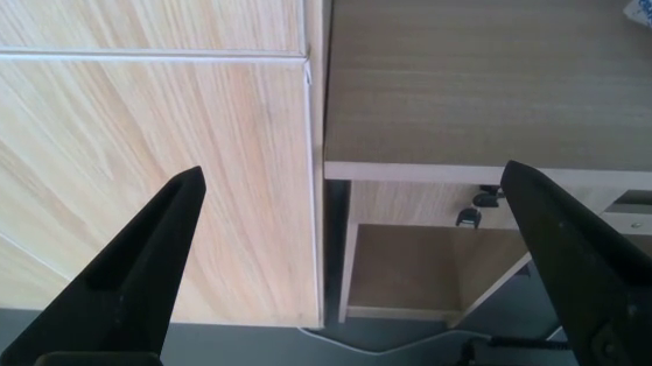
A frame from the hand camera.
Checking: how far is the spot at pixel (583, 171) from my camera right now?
Approximately 37.4 cm.
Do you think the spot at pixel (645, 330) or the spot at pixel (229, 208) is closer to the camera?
The spot at pixel (645, 330).
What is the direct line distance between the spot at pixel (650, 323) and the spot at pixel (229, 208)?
Approximately 42.3 cm.
